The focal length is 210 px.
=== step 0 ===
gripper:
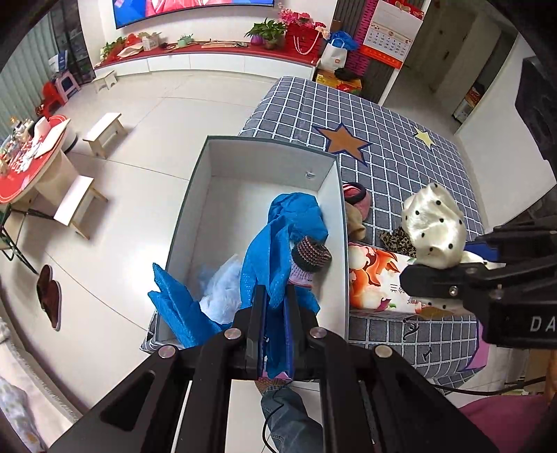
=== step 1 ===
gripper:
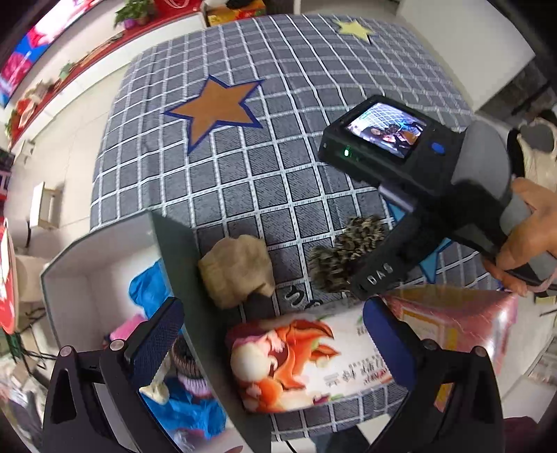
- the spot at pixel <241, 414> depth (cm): 14.3
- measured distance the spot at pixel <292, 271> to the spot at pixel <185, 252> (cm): 11.4
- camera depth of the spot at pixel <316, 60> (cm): 26.3
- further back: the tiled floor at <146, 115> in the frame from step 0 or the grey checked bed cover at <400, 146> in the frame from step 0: tiled floor
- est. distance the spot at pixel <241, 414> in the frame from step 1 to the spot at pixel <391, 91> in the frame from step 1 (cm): 47.2
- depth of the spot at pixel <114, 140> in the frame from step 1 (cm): 25.0
